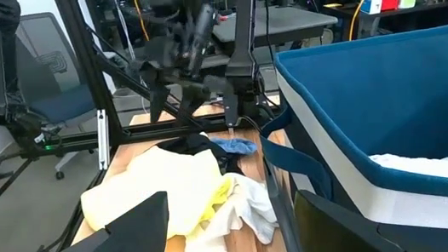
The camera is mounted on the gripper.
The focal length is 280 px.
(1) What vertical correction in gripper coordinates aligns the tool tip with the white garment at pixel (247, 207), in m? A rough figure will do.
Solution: down: 0.18 meters
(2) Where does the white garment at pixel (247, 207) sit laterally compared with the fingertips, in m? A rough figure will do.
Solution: right: 0.05 meters
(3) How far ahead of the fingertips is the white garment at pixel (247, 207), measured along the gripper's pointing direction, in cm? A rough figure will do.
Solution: 29 centimeters
